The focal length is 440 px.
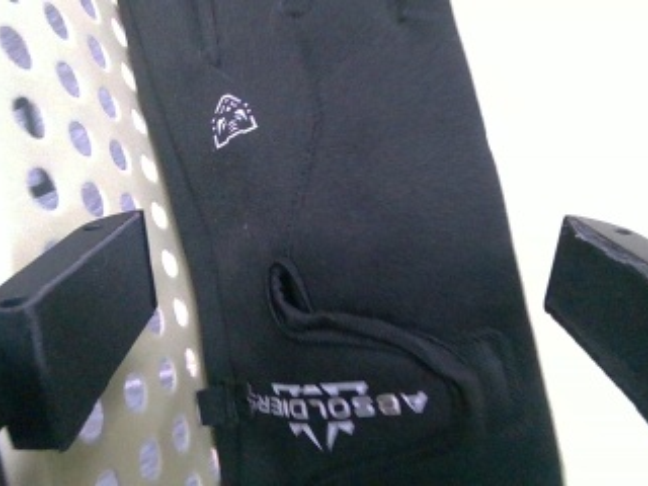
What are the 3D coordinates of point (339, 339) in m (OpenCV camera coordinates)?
(0.004, 0.024, 0.108)

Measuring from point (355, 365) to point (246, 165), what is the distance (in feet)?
0.194

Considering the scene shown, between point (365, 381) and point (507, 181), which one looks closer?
point (365, 381)

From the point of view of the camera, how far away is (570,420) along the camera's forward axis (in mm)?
132

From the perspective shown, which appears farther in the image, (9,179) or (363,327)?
(363,327)

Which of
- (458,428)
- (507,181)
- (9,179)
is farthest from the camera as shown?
(507,181)

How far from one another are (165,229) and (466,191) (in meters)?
0.084

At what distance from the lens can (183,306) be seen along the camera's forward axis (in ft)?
0.402

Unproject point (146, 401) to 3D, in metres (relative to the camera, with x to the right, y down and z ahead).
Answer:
(-0.037, 0.033, 0.092)

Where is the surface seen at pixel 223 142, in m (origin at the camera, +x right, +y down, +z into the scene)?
(-0.027, -0.027, 0.119)

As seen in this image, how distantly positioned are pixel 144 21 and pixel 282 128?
0.055m

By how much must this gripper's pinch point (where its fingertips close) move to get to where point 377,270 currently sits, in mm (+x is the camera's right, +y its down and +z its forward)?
(9, 11, 3)

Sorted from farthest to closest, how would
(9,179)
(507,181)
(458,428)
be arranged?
(507,181) > (458,428) > (9,179)

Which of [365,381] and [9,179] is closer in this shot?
[9,179]

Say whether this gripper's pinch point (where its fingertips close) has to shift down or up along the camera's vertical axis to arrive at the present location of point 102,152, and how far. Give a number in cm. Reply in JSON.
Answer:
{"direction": "up", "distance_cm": 1.8}

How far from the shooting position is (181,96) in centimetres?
12.4

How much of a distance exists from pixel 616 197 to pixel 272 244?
4.30 inches

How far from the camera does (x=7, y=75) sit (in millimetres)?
83

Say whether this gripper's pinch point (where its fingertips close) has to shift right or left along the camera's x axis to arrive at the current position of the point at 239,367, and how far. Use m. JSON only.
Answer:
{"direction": "left", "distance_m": 0.027}

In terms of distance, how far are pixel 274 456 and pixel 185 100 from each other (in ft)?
0.329

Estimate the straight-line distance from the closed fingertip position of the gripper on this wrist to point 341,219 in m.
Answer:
0.004

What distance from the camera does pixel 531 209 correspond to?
138 mm

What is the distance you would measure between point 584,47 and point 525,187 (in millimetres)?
52

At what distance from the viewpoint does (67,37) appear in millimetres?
107

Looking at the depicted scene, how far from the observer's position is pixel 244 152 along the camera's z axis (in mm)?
118

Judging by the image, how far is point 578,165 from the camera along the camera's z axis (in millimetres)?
139

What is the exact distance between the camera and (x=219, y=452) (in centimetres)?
11.8
